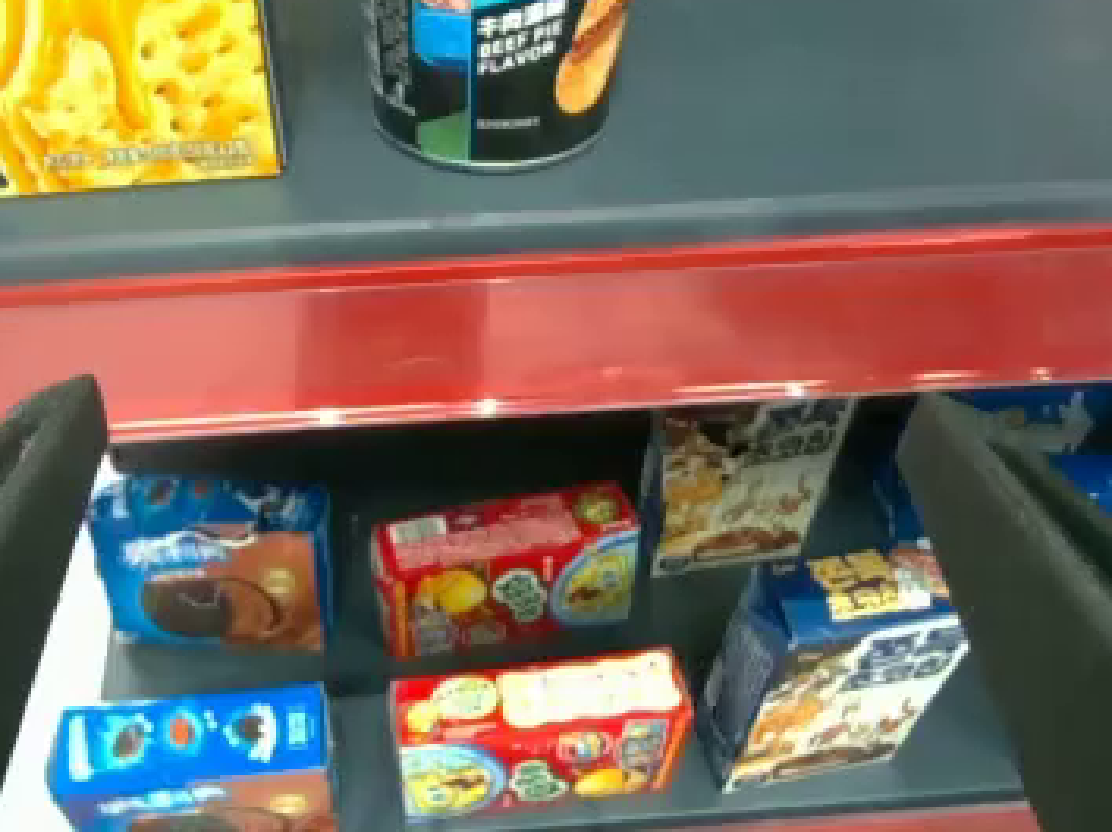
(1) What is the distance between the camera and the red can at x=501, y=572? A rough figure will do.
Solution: I'd say 24 inches.
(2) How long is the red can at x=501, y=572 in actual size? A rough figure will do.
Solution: It measures roughly 6 inches.
